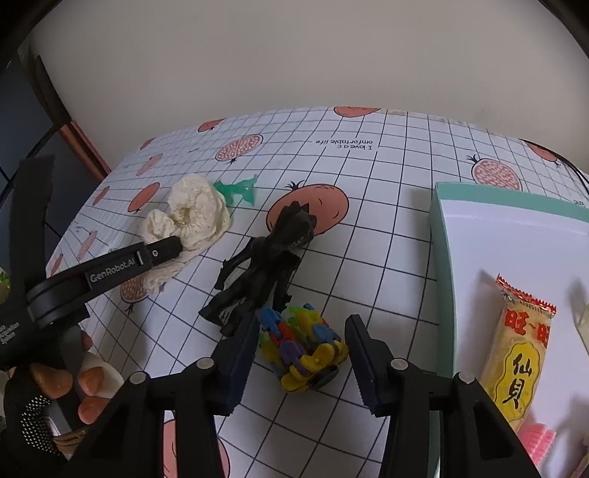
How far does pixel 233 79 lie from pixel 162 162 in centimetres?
20.9

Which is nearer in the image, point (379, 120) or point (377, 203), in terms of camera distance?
point (377, 203)

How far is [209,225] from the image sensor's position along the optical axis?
189mm

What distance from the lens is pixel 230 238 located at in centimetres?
20.2

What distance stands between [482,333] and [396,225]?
100 millimetres

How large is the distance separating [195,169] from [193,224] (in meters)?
0.160

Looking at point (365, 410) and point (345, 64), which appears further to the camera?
point (345, 64)

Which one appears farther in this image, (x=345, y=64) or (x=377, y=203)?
(x=345, y=64)

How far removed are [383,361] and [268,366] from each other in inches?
3.15

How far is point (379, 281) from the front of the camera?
14.3 cm

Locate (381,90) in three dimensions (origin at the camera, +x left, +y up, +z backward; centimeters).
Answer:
(-12.6, 22.3, -28.0)

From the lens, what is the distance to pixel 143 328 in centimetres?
16.6

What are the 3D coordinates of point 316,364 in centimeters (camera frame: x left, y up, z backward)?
(-1.0, -5.8, -9.8)

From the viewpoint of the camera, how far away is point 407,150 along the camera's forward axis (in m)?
0.216

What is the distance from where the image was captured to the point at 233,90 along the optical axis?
389 millimetres

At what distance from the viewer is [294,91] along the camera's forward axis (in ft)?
1.141

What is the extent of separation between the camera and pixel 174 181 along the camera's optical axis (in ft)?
1.021
